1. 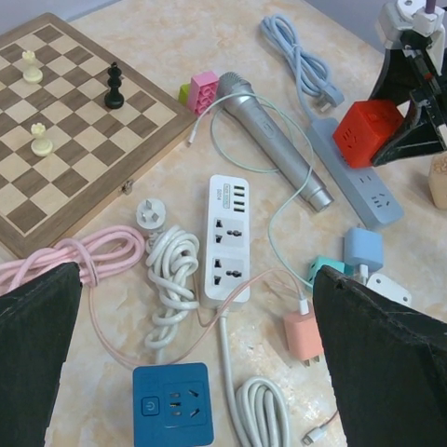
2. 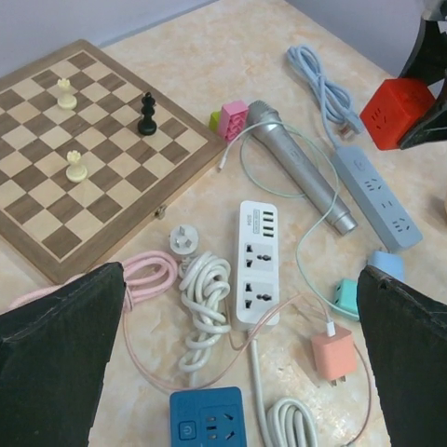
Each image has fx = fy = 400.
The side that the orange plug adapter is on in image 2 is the right.
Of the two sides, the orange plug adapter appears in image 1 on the right.
